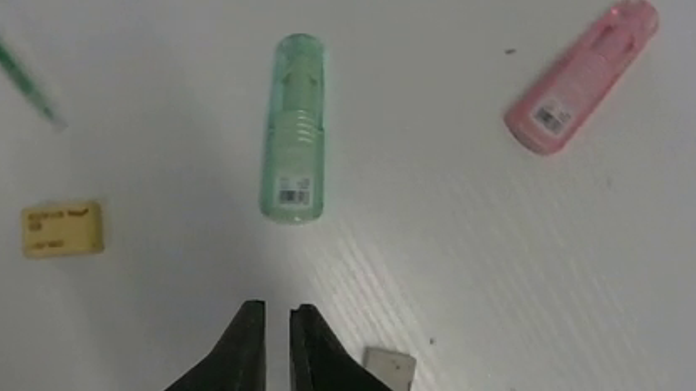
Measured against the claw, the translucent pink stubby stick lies right.
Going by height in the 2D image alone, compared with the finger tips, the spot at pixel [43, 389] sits lower.
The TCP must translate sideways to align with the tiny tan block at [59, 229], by 0.095 m to the left.
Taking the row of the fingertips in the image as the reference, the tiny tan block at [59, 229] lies above it.
